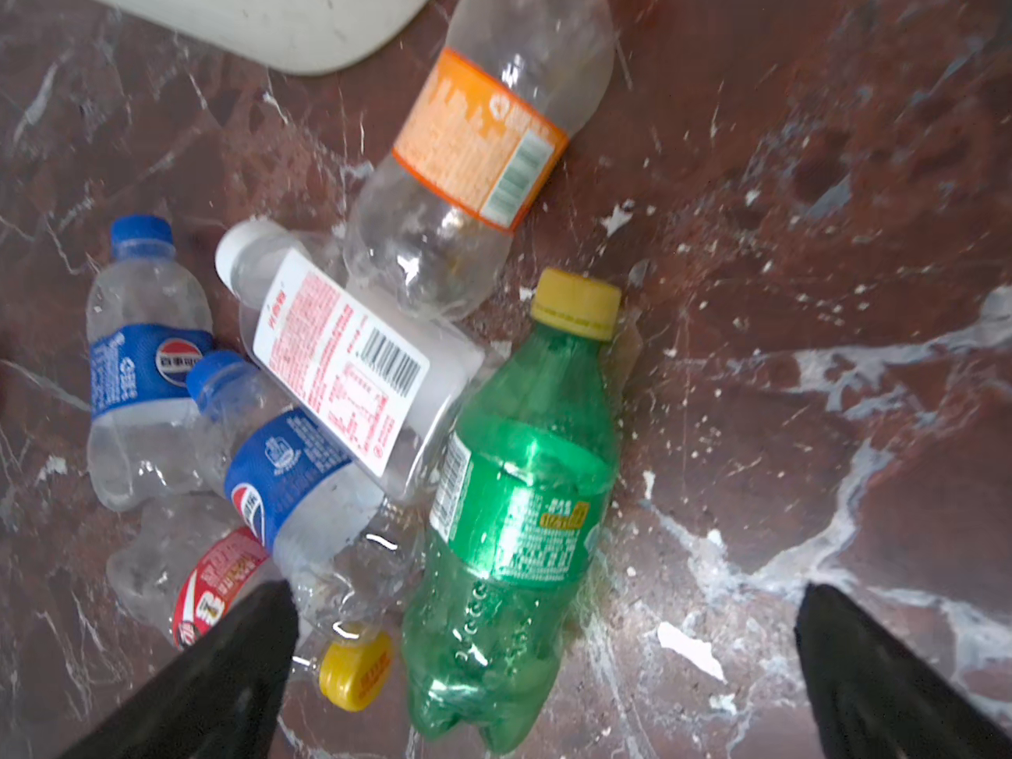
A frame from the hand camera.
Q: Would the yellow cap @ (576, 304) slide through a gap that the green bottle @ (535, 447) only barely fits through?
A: yes
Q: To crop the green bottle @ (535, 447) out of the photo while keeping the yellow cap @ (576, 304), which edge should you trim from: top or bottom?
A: bottom
